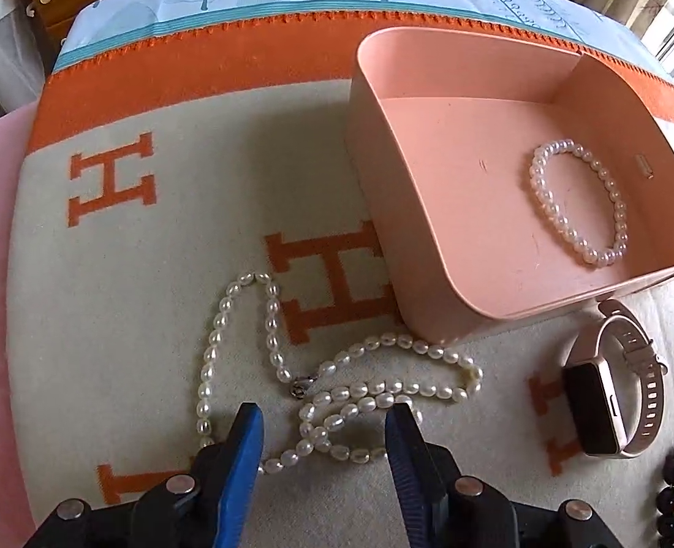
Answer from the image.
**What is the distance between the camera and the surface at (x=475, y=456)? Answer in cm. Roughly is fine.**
About 12cm.

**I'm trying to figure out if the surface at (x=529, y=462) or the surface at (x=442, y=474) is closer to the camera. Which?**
The surface at (x=442, y=474).

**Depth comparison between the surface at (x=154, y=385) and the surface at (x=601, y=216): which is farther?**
The surface at (x=601, y=216).

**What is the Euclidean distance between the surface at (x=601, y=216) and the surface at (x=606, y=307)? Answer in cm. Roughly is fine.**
About 6cm.

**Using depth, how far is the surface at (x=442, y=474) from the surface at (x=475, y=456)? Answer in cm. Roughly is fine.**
About 6cm.

